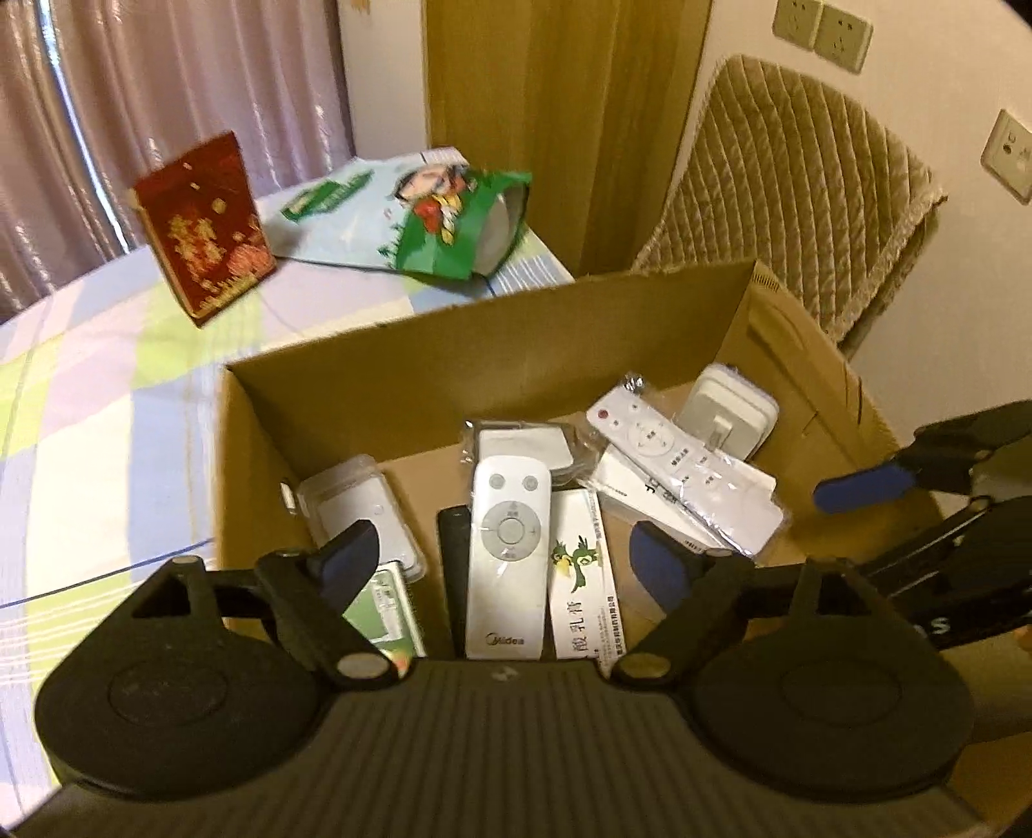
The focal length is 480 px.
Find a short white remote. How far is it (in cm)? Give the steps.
Location: (507, 595)
Edge pixels: (469, 555), (548, 559)
Size in the image = sqrt((548 - 469)^2 + (559 - 555)^2) = 79 px
Real size ≈ 4.1 cm
Depth = focal length * real size / size in the image = 480 * 4.1 / 79 = 24.9 cm
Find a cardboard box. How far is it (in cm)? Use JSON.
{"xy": [392, 391], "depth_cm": 27.3}
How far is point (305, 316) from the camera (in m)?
0.41
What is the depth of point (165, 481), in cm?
30.9
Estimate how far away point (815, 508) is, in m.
0.27
